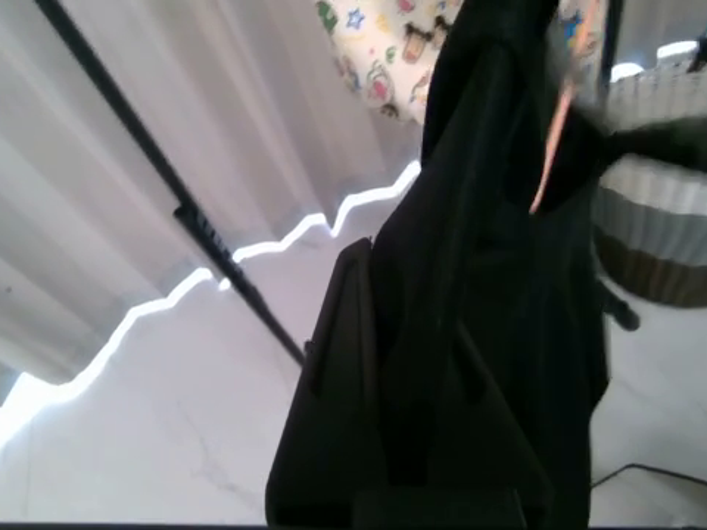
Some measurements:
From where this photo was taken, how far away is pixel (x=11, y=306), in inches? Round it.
48 inches
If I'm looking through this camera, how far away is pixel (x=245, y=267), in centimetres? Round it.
153 centimetres
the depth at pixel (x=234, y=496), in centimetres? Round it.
114 centimetres
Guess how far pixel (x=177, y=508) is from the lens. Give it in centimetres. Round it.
115 centimetres
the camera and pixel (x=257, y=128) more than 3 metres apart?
no
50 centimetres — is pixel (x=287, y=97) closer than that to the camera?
no
